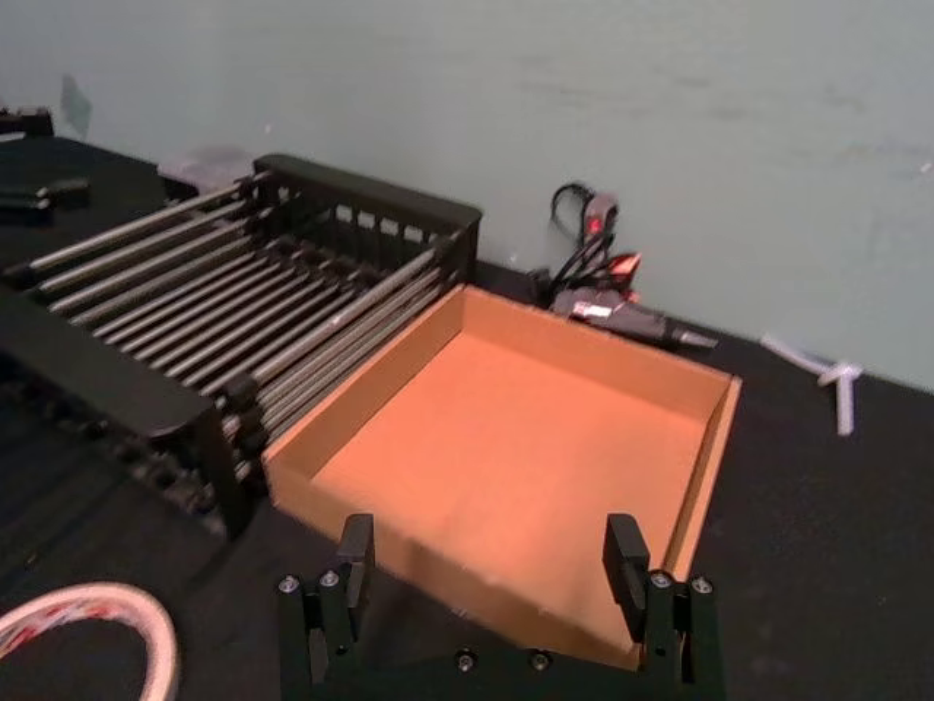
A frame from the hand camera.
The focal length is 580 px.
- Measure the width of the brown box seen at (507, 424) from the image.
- roughly 20.2 centimeters
